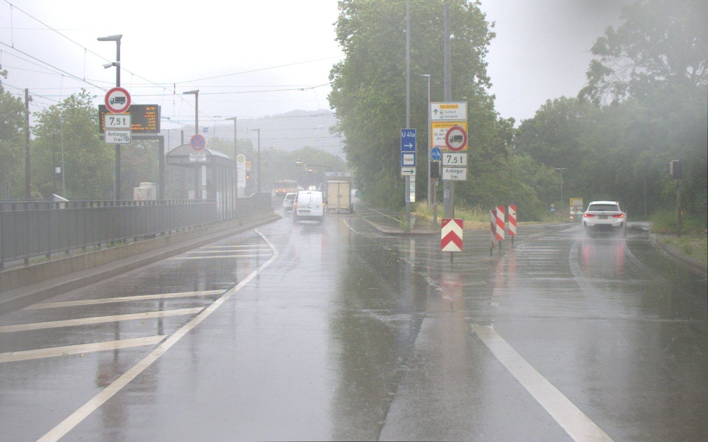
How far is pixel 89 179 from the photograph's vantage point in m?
28.2

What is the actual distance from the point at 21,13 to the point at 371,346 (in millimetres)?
10812

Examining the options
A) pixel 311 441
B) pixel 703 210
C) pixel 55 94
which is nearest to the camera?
pixel 311 441

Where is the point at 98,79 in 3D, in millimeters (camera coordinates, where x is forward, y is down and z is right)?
(28182, -3037, -5647)

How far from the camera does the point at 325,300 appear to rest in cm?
2932

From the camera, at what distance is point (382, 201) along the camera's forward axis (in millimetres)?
29413

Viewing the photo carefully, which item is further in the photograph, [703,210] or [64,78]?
[703,210]

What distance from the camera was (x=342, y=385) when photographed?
95.6 ft

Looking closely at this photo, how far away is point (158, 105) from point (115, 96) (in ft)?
3.23

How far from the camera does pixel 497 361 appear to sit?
95.6ft

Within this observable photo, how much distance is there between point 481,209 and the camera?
29328 mm

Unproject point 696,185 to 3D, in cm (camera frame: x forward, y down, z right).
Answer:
(6204, -152, 1695)

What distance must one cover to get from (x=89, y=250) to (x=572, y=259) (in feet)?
37.7

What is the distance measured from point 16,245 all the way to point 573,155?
14.7m

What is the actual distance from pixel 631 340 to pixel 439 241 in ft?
16.0

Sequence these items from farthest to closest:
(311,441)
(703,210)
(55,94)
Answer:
(703,210) > (55,94) > (311,441)

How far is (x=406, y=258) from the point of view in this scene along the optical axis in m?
29.4

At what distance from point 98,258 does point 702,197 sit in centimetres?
4398

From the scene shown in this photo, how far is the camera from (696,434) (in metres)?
8.36

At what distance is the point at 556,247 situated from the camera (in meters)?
29.1

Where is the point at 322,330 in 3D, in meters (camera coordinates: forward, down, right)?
(29.40, 2.63, -0.68)

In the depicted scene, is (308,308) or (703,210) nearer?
(308,308)
